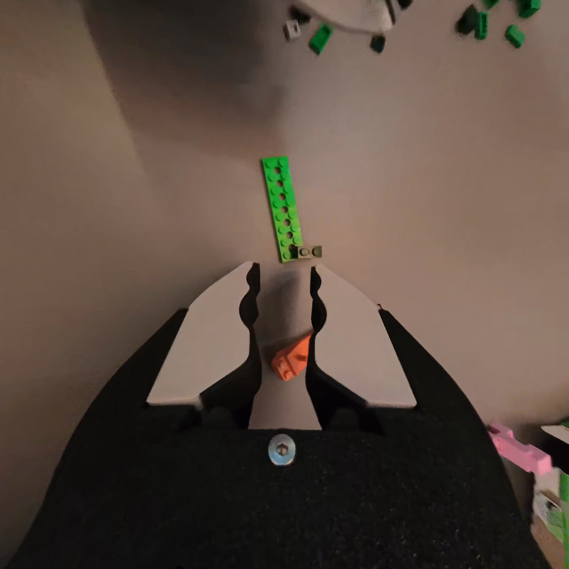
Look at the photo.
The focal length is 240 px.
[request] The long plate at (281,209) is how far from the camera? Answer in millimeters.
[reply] ~152 millimeters.
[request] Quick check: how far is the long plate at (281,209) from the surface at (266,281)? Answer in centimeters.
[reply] ~4.7 centimeters.
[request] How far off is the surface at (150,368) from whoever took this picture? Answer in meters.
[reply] ~0.070 meters.
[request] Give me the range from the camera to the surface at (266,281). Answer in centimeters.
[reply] ~15.4 centimeters.
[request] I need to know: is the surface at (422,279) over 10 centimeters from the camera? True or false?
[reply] True.
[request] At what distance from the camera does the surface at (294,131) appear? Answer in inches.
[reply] ~6.0 inches.
